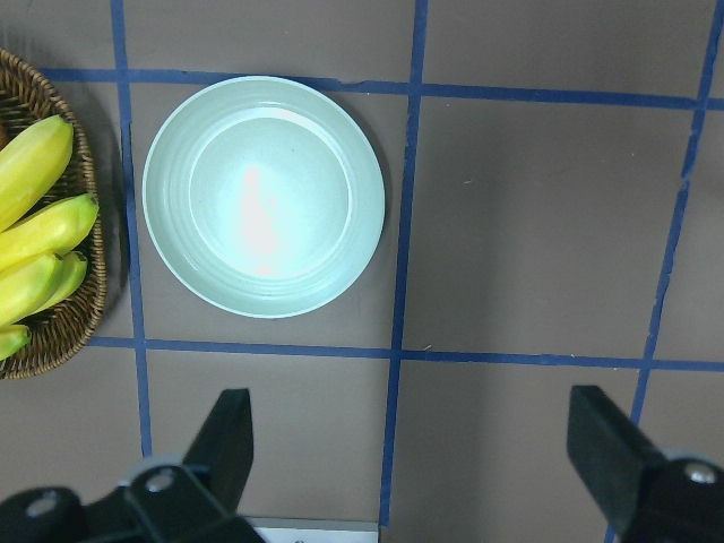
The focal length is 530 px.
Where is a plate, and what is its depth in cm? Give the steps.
Location: (265, 191)
Endpoints: (143, 197), (384, 197)
Size in pixels = 384 - 143 = 241 px
True size ≈ 19.6 cm
Depth = focal length · true size / size in pixels = 530 · 19.6 / 241 = 43.1 cm
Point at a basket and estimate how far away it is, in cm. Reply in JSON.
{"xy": [61, 328], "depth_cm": 46.3}
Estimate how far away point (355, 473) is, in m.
0.529
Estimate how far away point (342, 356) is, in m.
0.495
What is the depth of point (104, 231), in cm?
46.2
